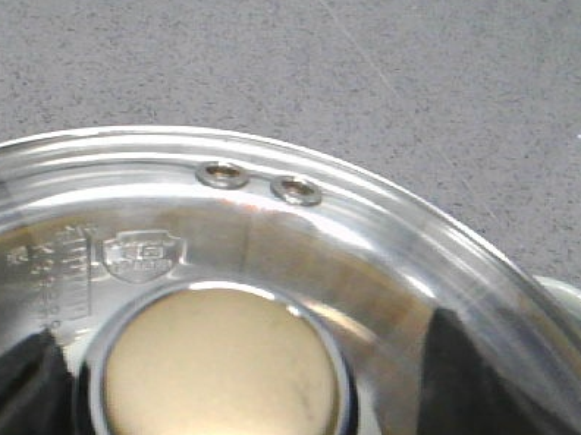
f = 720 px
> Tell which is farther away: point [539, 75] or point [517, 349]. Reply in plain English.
Looks like point [539, 75].
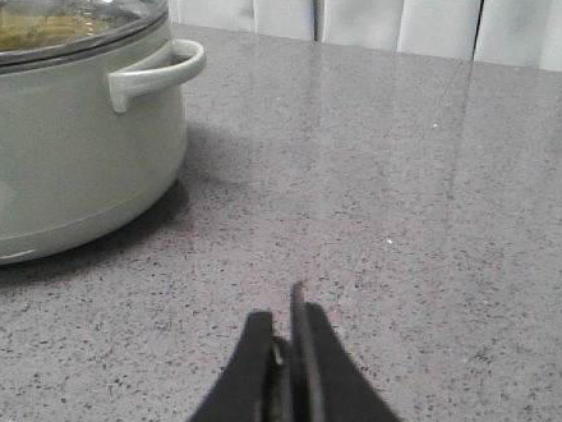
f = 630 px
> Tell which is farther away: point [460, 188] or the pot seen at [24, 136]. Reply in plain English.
Looks like point [460, 188].
